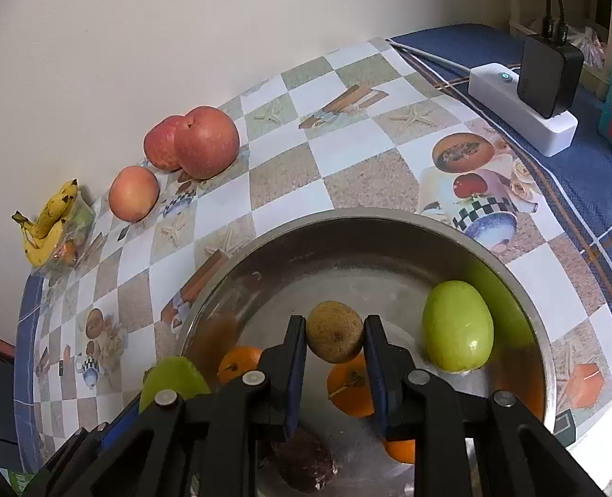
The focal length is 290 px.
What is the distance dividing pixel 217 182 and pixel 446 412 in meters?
0.293

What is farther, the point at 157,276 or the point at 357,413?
the point at 157,276

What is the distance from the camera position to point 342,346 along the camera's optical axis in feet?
0.349

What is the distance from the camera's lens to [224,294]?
0.195 meters

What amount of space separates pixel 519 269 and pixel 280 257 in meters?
0.161

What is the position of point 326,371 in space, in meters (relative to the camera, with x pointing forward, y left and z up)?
(0.170, -0.012, -0.078)

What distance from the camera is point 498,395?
0.061 m

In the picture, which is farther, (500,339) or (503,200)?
(503,200)

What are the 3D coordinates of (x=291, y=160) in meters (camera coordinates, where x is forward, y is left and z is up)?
(0.257, 0.014, 0.081)

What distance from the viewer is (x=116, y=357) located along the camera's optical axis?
24.7cm

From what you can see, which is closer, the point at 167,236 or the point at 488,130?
the point at 488,130

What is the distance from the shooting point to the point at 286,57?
35.0 centimetres

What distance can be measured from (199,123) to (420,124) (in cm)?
21.5

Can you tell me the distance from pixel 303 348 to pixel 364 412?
0.201ft

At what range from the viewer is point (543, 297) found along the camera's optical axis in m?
0.133

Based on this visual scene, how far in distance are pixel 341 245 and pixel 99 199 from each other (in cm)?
51.0

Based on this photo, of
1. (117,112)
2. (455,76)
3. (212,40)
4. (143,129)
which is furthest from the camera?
(143,129)

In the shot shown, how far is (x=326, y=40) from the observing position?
33.6 cm

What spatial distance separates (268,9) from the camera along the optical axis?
285mm

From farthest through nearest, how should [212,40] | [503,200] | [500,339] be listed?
[212,40]
[503,200]
[500,339]

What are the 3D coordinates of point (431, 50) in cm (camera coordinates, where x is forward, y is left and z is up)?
(28.3, -15.6, 26.0)

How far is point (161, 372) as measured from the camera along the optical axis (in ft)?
0.372

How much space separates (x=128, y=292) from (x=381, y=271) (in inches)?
10.56
